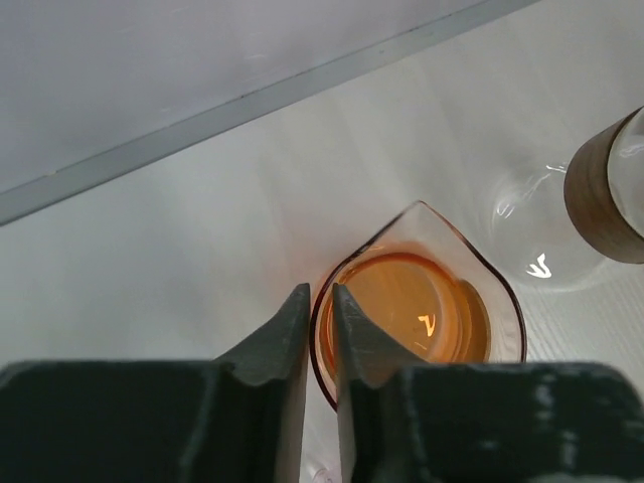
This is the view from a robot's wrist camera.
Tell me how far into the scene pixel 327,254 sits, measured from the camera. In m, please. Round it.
0.26
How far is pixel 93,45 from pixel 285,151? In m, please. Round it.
0.12
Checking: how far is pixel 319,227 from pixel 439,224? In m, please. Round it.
0.08
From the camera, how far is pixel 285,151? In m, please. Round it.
0.27
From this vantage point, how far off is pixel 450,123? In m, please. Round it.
0.27
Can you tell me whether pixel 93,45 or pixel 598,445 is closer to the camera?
pixel 598,445
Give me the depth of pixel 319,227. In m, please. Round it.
0.26
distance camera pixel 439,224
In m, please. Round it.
0.26
